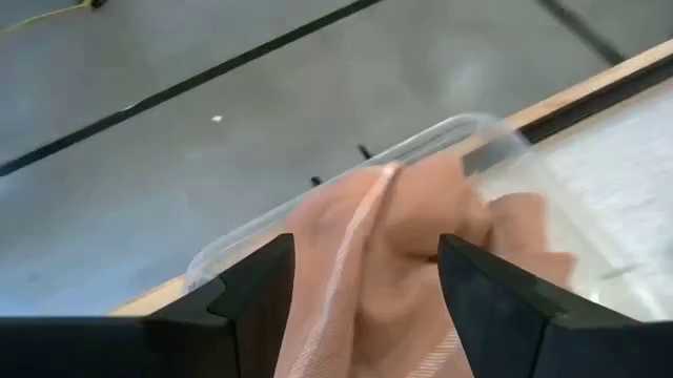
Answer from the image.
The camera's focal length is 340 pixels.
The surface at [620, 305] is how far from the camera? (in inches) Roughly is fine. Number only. 12
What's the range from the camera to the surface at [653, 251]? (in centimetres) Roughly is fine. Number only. 33
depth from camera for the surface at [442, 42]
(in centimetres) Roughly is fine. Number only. 125
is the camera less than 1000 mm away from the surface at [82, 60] No.
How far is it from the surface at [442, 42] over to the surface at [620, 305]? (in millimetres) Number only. 1151
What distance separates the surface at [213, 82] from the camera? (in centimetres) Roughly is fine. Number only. 136
